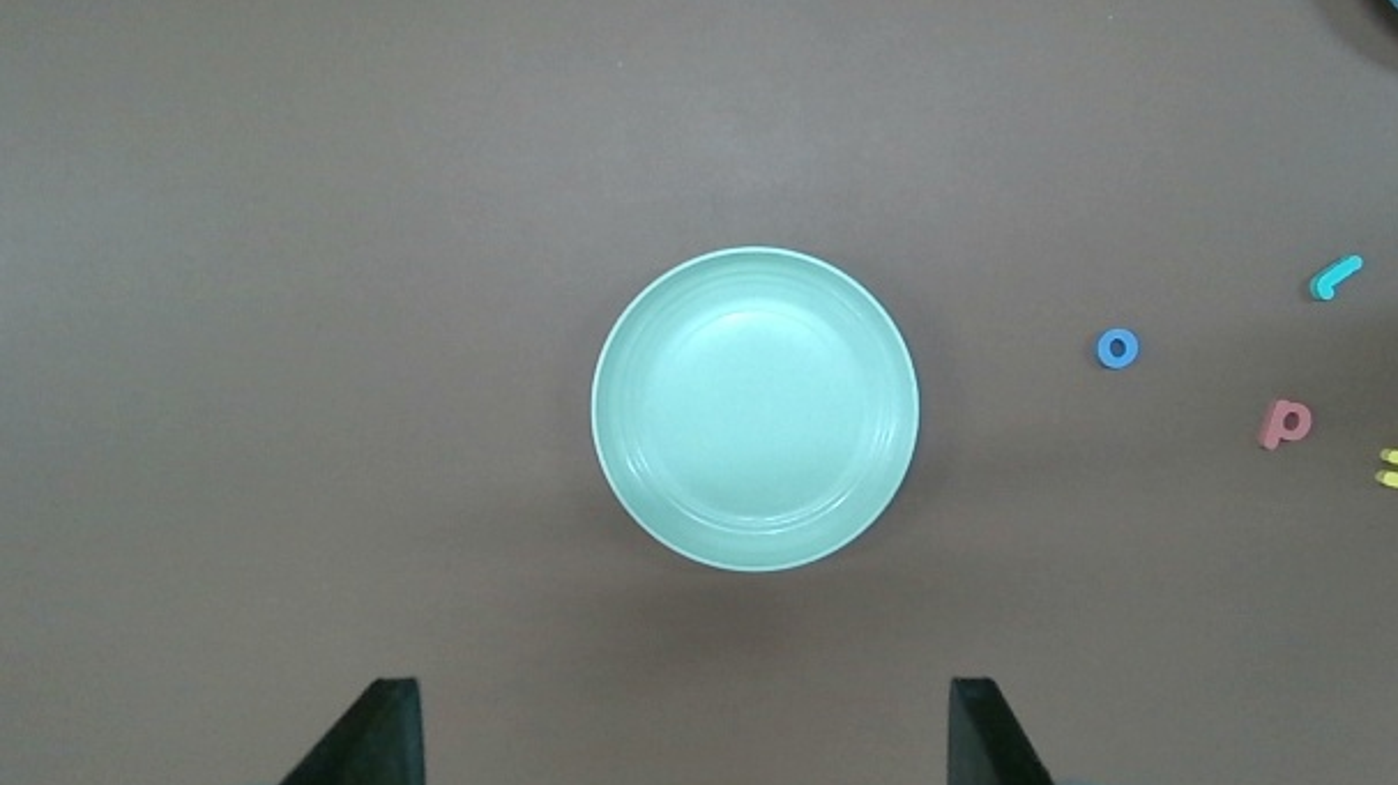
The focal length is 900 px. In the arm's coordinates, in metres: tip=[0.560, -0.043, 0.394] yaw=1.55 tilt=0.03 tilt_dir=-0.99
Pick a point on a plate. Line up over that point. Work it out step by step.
Plate: at (754, 378)
Where the gripper would land: (745, 392)
Gap right in the image ≈ 0.006 m
Gap up in the image ≈ 0.008 m
Image right, in the arm's axes = (cos(yaw), sin(yaw)) = (cos(1.55), sin(1.55)) = (0.021, 1.000)
Image up, in the arm's axes = (-sin(yaw), cos(yaw)) = (-1.000, 0.021)
Move = gap right × image right + gap up × image up = 0.006 × (0.021, 1.000) + 0.008 × (-1.000, 0.021) = (-0.008, 0.006) m
Goal = tip + move = (0.560, -0.043) + (-0.008, 0.006) = (0.552, -0.037) m
Length of the move = √((-0.008)² + 0.006²) = 0.010 m
Lined up to begin with (within 0.02 m)? 0.010 < 0.02, so yes
